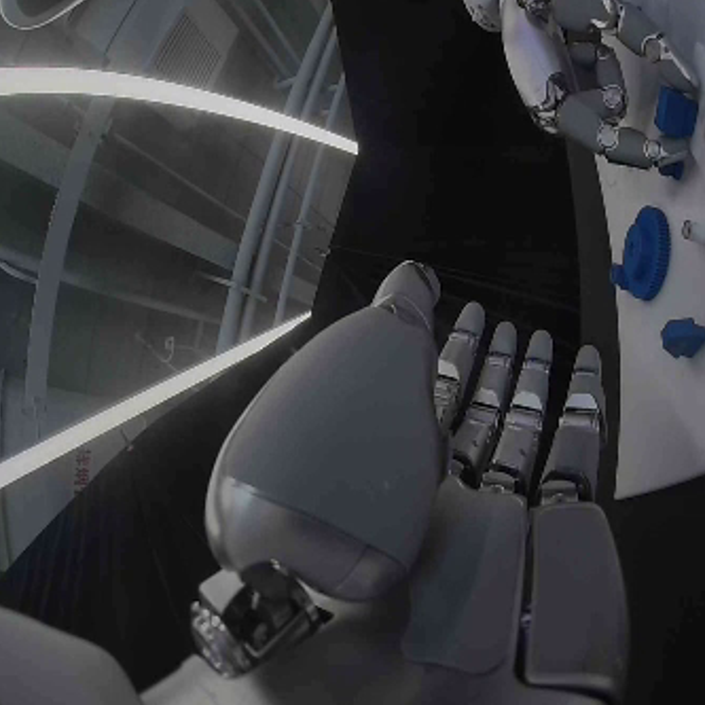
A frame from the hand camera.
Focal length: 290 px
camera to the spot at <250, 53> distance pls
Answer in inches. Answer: 75.0
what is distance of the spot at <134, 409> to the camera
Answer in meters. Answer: 1.270
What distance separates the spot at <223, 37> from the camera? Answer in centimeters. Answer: 176.9
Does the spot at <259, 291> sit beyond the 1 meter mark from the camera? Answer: Yes
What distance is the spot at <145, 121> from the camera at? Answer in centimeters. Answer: 151.8
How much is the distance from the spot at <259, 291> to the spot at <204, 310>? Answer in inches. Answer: 19.3
